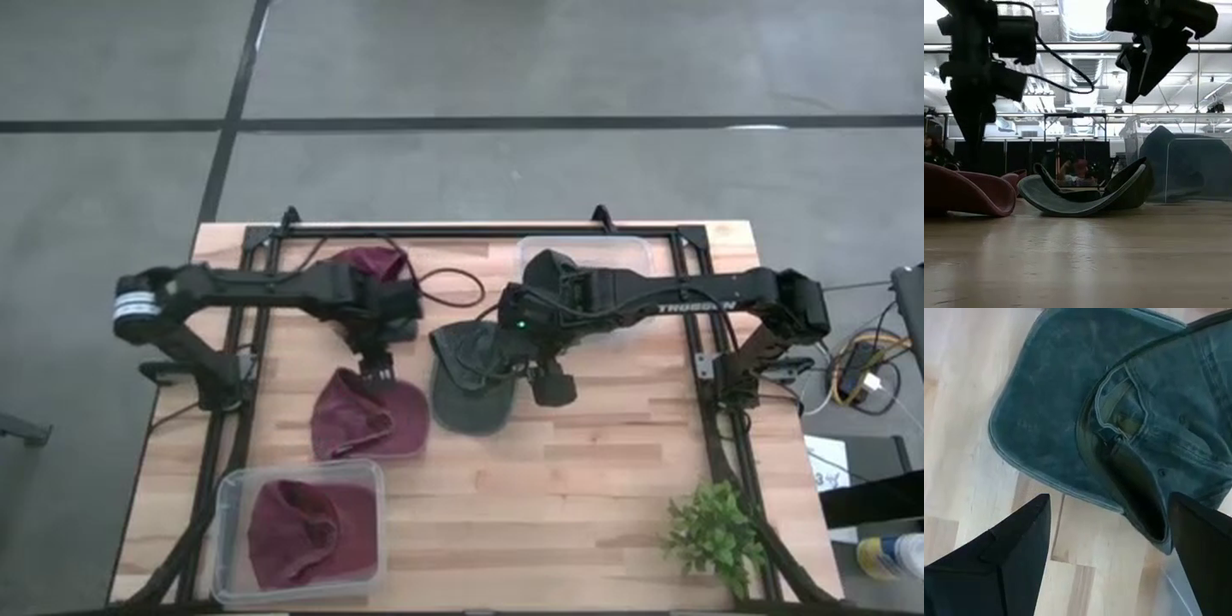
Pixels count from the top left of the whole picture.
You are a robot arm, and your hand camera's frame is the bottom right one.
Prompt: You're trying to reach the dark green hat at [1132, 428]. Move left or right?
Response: right

